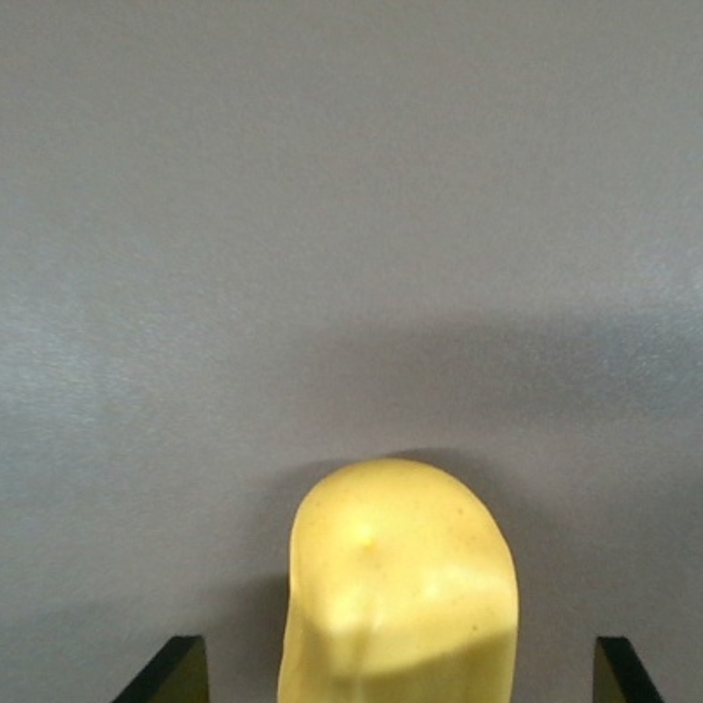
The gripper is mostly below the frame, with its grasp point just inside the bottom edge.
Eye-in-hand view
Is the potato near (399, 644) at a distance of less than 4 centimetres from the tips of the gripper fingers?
Yes.
